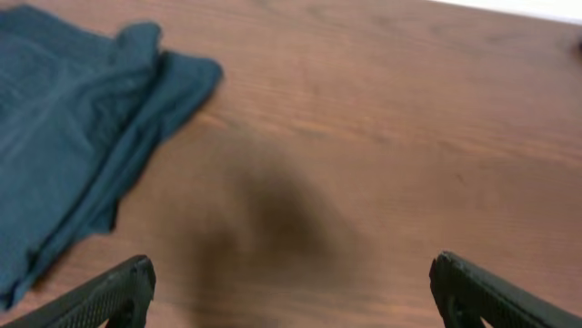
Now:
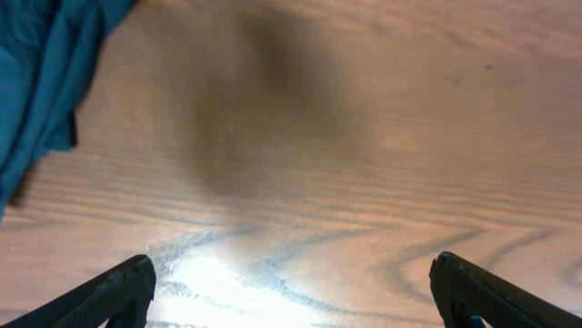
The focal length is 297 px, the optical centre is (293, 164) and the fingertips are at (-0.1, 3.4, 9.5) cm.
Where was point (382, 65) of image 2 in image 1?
[387, 166]
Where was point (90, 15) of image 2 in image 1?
[152, 128]
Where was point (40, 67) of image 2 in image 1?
[106, 159]
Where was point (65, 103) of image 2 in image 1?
[117, 190]
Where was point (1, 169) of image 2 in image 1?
[45, 241]
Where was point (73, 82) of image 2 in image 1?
[128, 174]
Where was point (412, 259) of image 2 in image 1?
out of view
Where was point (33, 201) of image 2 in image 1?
[56, 286]
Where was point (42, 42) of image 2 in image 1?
[113, 142]
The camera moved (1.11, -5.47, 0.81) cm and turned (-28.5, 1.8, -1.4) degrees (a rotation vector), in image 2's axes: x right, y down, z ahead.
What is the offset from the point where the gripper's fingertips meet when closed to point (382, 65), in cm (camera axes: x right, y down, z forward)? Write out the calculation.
In image 1: (387, 166)
Lens distortion: small
Corrected for the turn = (387, 166) rotated by (28.5, -1.8, 1.4) degrees = (390, 9)
Shift in y = 9 - 65 = -56 px
Pixels from centre = 9 - 164 = -155 px
Depth = (focal length × move down - pixels from centre × move ahead) / shift = (297 × (-5.47) - (-155) × 0.81) / (-56) = (-1624.59 - (-125.55)) / (-56) = -1499.04 / (-56) = 26.8 cm
Right of the camera ≈ 8.2 cm
Down from the camera ≈ -9.1 cm
From the fingertips = (right, down, depth) - fingertips = (8.2, -9.1, 26.8) - (-0.1, 3.4, 9.5) = (8.3, -12.5, 17.3) cm
Between the fingers? no
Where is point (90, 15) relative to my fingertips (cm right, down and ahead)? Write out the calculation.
In image 1: (152, 128)
Lens distortion: small
Corrected for the turn = (152, 128) rotated by (28.5, -1.8, 1.4) degrees = (110, -55)
Shift in y = -55 - 15 = -70 px
Pixels from centre = -55 - 164 = -219 px
Depth = (focal length × move down - pixels from centre × move ahead) / shift = (297 × (-5.47) - (-219) × 0.81) / (-70) = (-1624.59 - (-177.39)) / (-70) = -1447.2 / (-70) = 20.7 cm
Right of the camera ≈ -14.4 cm
Down from the camera ≈ -10.6 cm
From the fingertips = (right, down, depth) - fingertips = (-14.4, -10.6, 20.7) - (-0.1, 3.4, 9.5) = (-14.3, -14.0, 11.2) cm
Between the fingers? no
